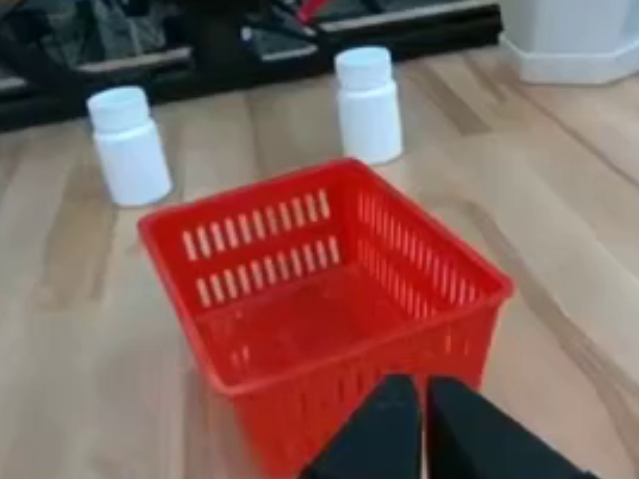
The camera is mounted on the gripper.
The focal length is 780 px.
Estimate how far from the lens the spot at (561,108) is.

56.6 centimetres

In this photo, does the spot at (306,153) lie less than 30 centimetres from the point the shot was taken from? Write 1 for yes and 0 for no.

0

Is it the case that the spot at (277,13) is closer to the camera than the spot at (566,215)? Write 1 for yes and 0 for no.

0

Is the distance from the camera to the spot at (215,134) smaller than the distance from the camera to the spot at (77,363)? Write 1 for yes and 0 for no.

0

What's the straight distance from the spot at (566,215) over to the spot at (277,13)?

39.8 centimetres

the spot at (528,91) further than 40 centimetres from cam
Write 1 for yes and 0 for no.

1

